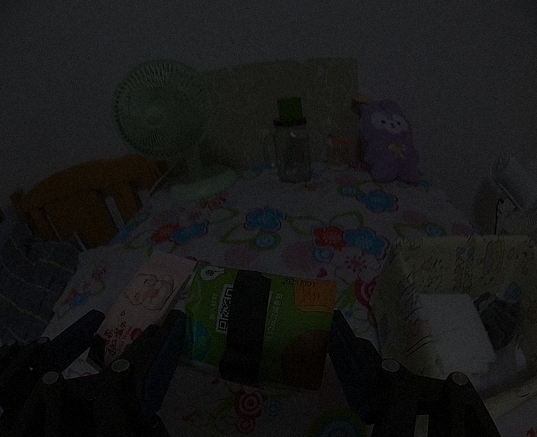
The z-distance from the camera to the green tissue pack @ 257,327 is 10.0 cm.
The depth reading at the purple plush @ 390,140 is 50.3 cm.
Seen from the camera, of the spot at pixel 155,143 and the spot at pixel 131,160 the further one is the spot at pixel 131,160.
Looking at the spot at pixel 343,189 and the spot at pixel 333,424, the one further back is the spot at pixel 343,189.
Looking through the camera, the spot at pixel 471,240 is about 18.4 cm away.
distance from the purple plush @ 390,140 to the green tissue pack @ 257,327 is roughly 53.6 cm
